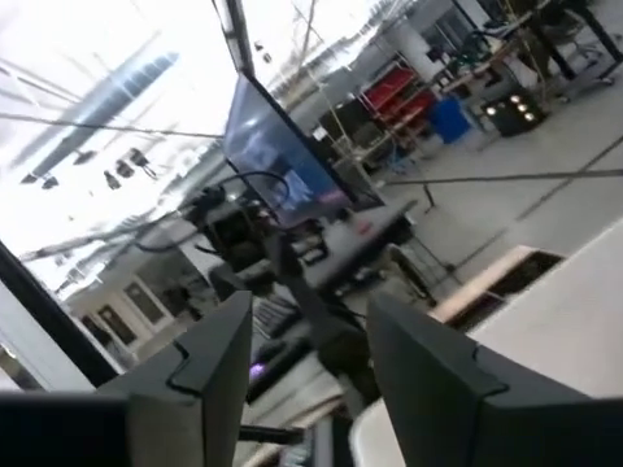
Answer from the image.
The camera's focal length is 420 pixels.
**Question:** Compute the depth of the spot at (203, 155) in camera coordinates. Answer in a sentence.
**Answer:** The camera is separated from the spot at (203, 155) by 182.2 inches.

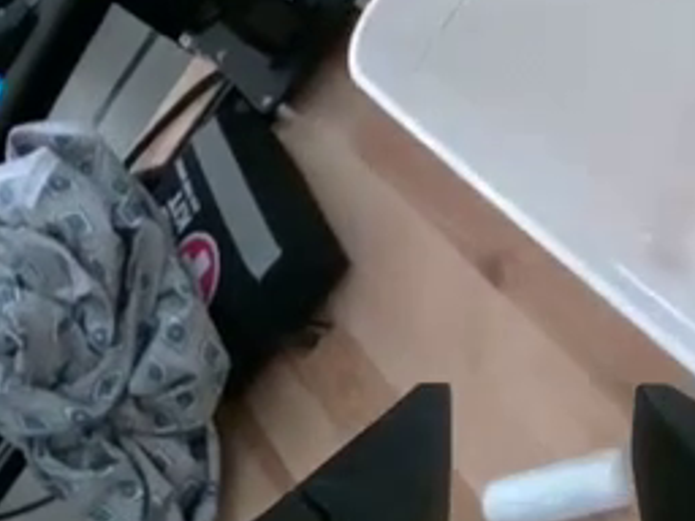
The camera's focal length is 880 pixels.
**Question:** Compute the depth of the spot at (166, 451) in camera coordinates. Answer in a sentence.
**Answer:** The camera is separated from the spot at (166, 451) by 22.6 inches.

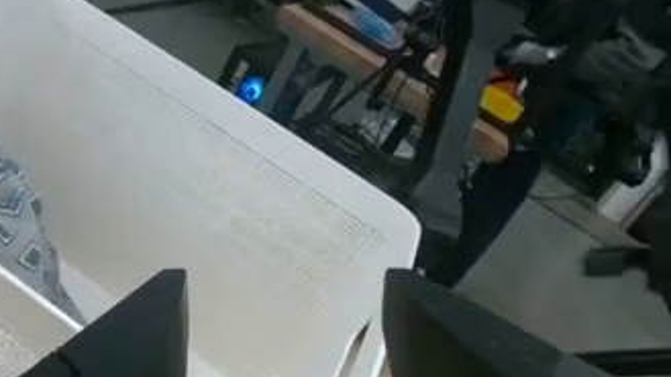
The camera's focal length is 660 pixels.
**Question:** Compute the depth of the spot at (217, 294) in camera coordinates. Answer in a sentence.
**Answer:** The camera is separated from the spot at (217, 294) by 21.7 inches.

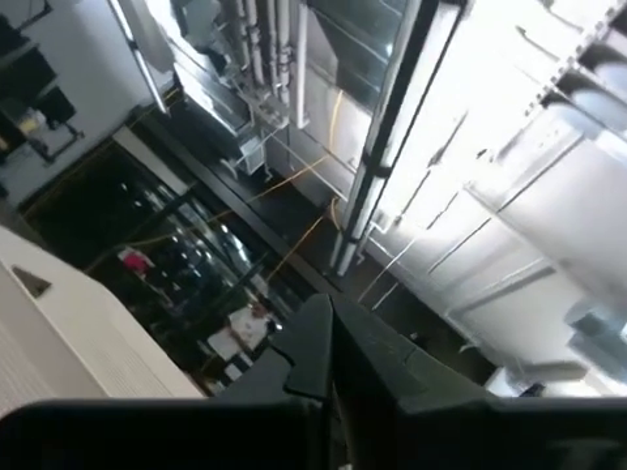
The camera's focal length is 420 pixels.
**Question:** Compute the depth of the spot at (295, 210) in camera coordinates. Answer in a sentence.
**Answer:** The camera is separated from the spot at (295, 210) by 195.9 inches.

